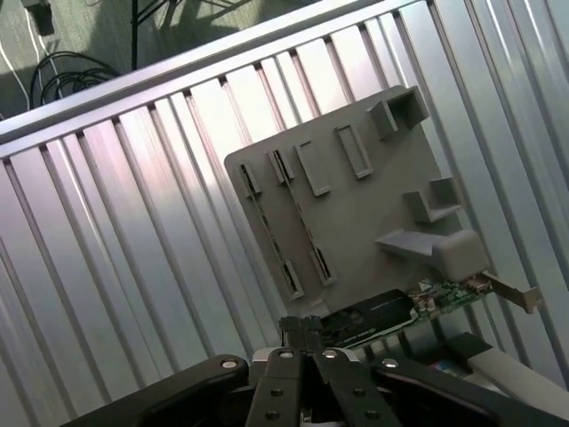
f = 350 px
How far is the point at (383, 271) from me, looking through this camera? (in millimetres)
366 millimetres
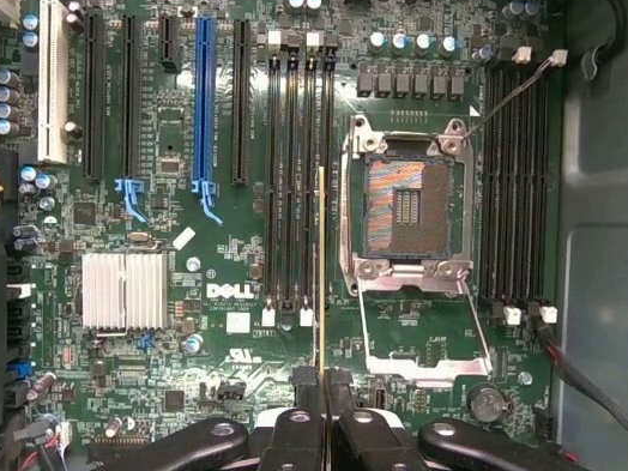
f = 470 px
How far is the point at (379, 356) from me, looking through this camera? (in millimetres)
278 millimetres
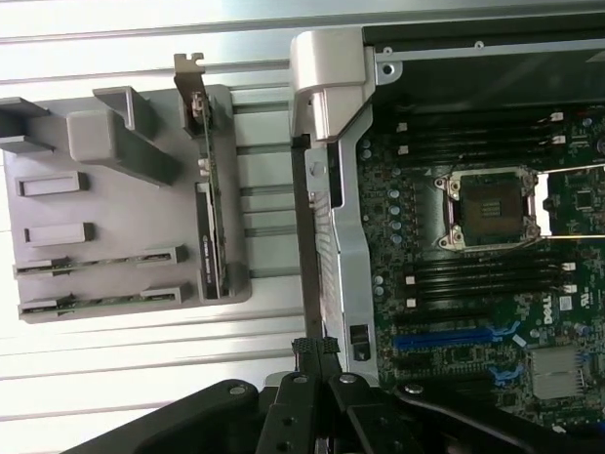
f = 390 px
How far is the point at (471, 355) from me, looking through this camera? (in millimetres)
360 millimetres
